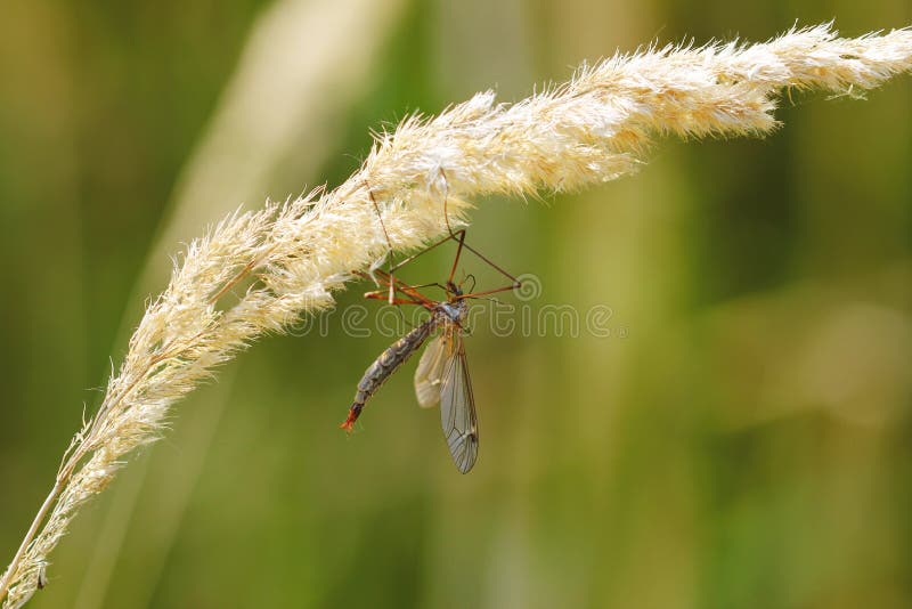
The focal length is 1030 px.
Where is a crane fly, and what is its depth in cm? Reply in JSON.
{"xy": [437, 355], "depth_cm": 10.2}
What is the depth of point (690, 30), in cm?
11.1
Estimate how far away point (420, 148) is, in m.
0.071
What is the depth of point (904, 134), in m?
0.107
